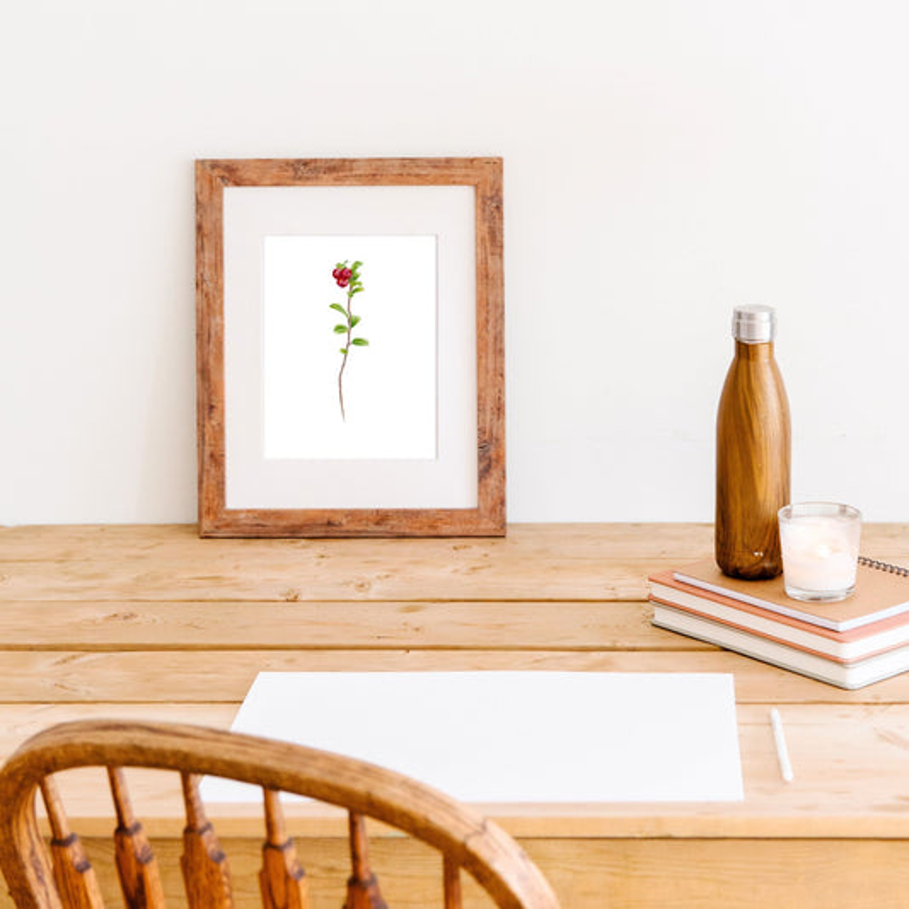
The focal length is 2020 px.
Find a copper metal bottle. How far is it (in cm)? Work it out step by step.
Position in the image: (752, 452)
Endpoints: (749, 578), (756, 306)
Size in the image = √((756 − 749)² + (578 − 306)²) = 272 px
Physical size ≈ 25.5 cm
Depth = focal length × physical size / size in the image = 2020 × 25.5 / 272 = 189.4 cm
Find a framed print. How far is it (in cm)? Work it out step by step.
Position in the image: (350, 347)
Endpoints: (347, 159), (353, 534)
Size in the image = √((353 − 347)² + (534 − 159)²) = 375 px
Physical size ≈ 41.2 cm
Depth = focal length × physical size / size in the image = 2020 × 41.2 / 375 = 221.9 cm
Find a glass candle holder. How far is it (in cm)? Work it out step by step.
Position in the image: (819, 550)
Endpoints: (819, 502), (819, 601)
Size in the image = 601 − 502 = 99 px
Physical size ≈ 8.9 cm
Depth = focal length × physical size / size in the image = 2020 × 8.9 / 99 = 181.6 cm
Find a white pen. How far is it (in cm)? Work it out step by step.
Position in the image: (781, 746)
Endpoints: (773, 708), (788, 781)
Size in the image = √((788 − 773)² + (781 − 708)²) = 75 px
Physical size ≈ 6.0 cm
Depth = focal length × physical size / size in the image = 2020 × 6.0 / 75 = 161.6 cm
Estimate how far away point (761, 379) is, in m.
1.879
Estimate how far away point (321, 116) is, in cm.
219.7
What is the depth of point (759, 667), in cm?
179.6
